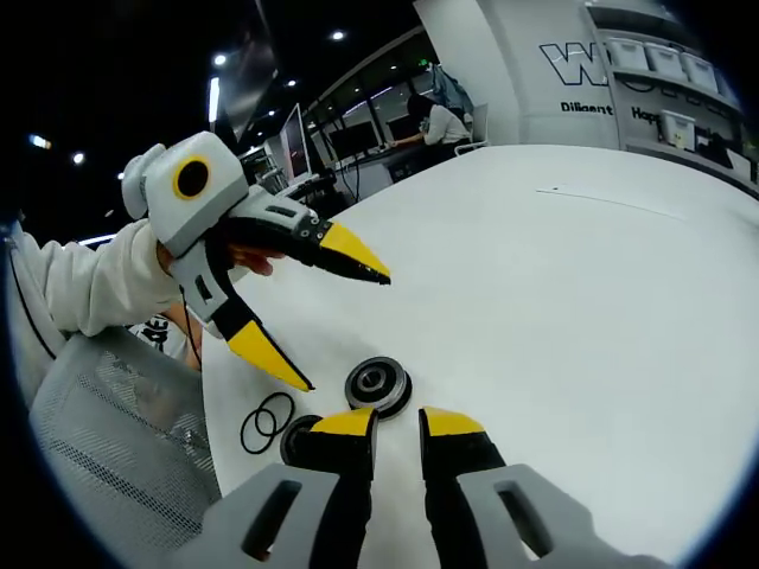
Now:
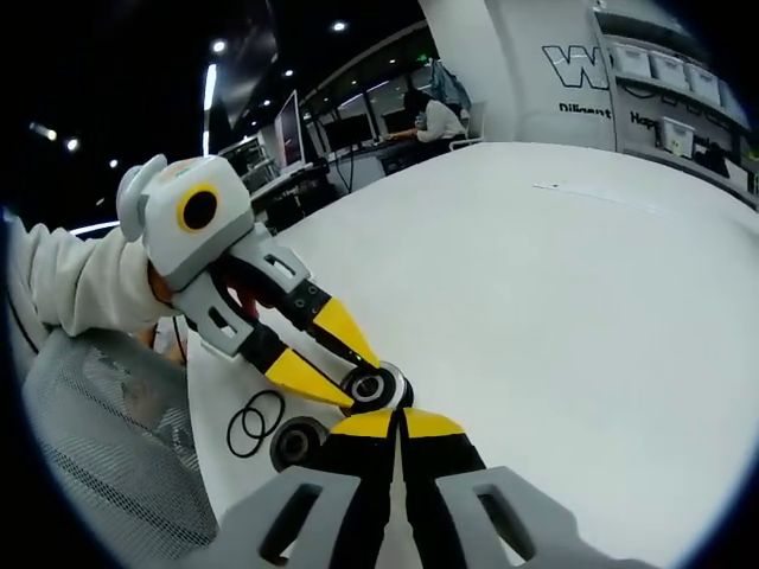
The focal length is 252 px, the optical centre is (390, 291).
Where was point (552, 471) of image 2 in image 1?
[547, 463]
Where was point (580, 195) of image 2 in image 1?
[581, 194]
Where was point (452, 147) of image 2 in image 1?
[457, 152]
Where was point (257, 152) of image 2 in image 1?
[265, 162]
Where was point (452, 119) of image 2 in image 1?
[456, 123]
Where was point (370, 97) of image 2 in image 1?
[374, 104]
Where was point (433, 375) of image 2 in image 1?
[434, 373]
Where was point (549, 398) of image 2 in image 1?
[545, 394]
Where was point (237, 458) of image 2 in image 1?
[250, 454]
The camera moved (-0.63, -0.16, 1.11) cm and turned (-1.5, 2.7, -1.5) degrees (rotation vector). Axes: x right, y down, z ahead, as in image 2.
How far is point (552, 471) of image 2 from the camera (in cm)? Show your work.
Same point in image 1: (547, 463)
Lens distortion: too large to triangulate
Depth ≈ 7.8 cm
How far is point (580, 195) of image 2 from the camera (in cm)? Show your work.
Same point in image 1: (581, 194)
Lens distortion: too large to triangulate
Depth ≈ 29.2 cm
